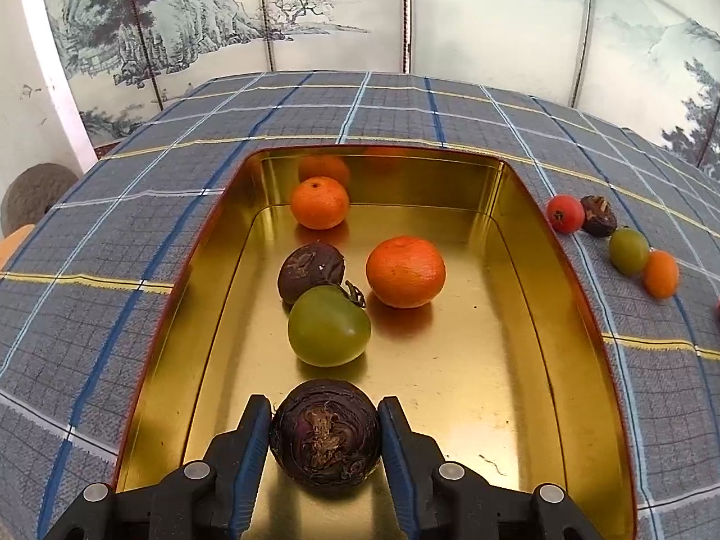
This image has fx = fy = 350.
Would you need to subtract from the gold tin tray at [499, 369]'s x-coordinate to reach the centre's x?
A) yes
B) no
A) yes
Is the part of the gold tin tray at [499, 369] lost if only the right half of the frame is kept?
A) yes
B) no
B) no
